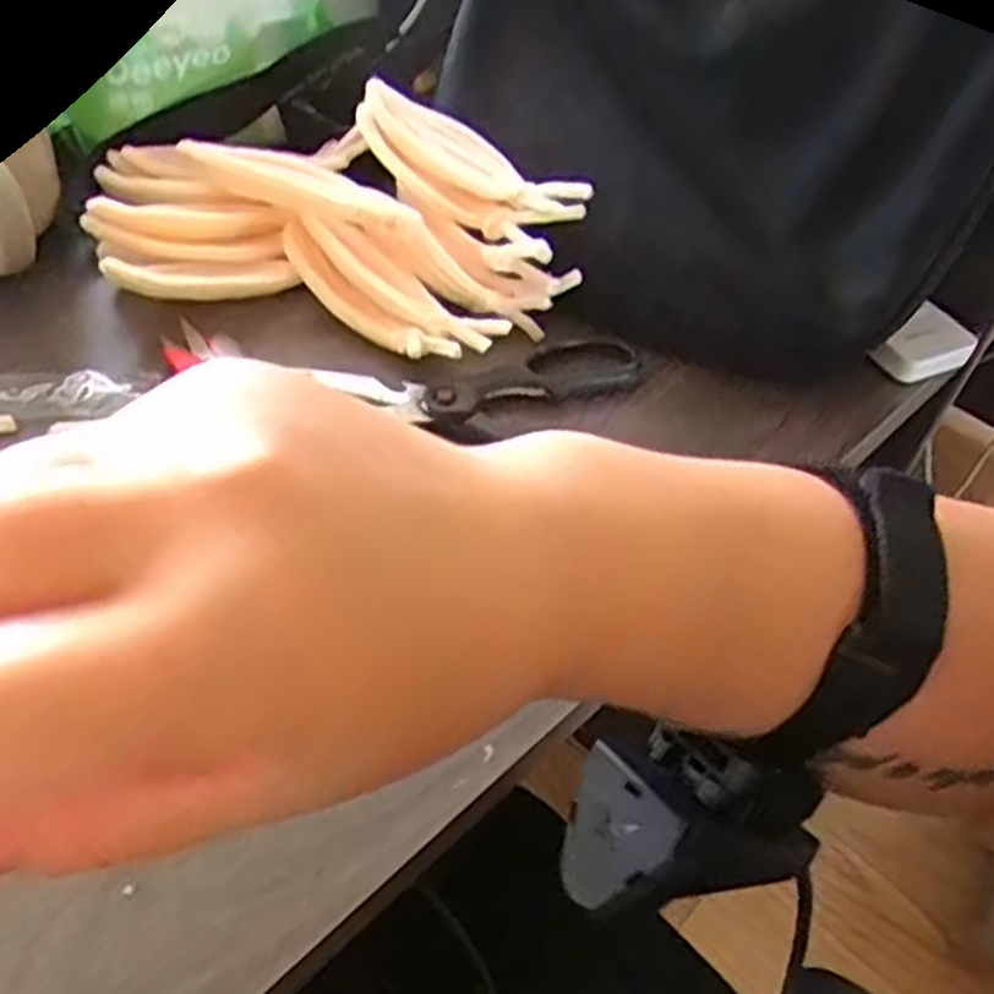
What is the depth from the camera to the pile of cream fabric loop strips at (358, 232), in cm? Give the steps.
Edges: (97, 167), (581, 280)
Physical span across the line of sight ~ 26.5 cm
Span in the image = sqrt((581 - 97)**2 + (280 - 167)**2) = 497 px
Focal length ~ 920 px
Depth = focal length * physical span / span in the image = 920 * 26.5 / 497 = 49.1 cm
